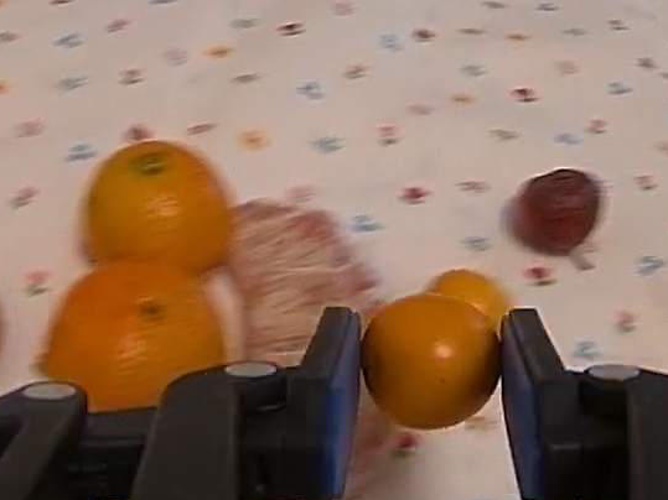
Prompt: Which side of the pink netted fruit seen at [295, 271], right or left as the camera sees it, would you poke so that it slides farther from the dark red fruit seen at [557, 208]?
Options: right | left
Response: right

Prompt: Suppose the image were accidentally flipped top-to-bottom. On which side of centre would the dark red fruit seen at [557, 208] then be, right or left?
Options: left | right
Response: right

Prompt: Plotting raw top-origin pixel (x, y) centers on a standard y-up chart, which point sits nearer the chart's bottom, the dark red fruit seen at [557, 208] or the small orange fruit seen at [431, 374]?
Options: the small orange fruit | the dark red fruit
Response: the dark red fruit

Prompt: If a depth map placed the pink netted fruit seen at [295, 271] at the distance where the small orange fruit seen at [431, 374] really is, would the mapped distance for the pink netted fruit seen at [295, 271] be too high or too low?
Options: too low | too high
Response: too low

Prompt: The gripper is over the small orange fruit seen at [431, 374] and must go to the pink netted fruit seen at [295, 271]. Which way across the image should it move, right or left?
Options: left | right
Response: left

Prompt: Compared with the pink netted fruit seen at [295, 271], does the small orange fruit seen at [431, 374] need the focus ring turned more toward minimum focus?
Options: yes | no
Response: yes

